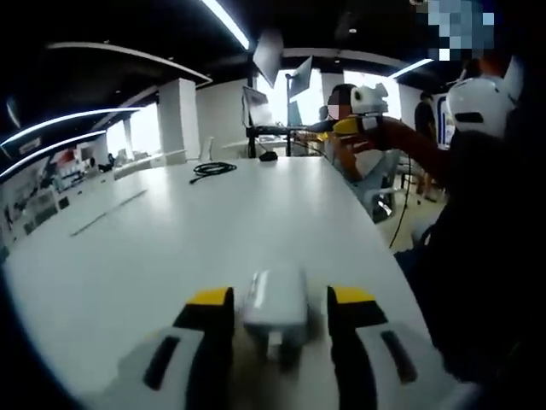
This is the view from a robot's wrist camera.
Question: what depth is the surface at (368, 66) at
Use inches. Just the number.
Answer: 124.7

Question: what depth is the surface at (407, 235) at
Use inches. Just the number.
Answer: 54.4

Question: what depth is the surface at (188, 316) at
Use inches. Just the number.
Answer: 2.7

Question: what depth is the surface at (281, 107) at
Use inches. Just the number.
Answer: 168.4

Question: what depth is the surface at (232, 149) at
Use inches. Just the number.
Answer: 94.1

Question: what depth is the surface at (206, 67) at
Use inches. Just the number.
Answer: 127.3

